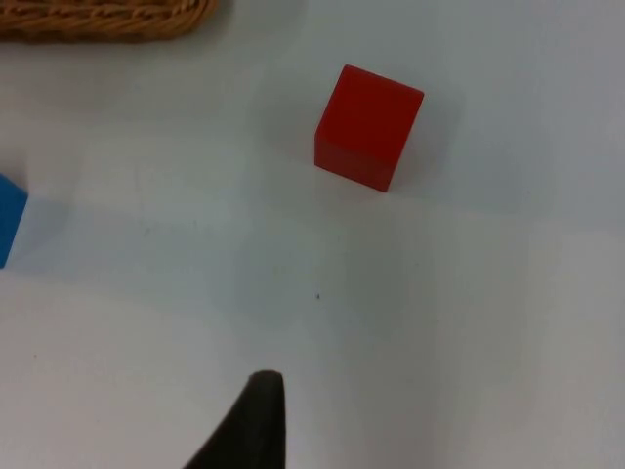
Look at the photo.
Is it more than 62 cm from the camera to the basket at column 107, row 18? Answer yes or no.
no
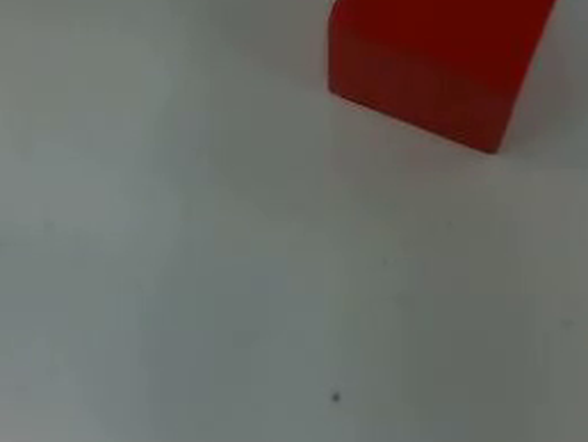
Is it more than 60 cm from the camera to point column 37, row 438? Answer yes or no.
no
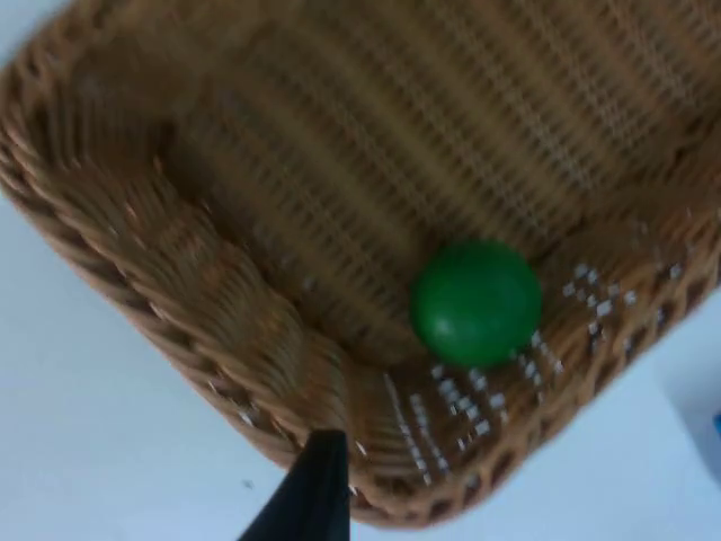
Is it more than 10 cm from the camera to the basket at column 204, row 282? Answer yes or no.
yes
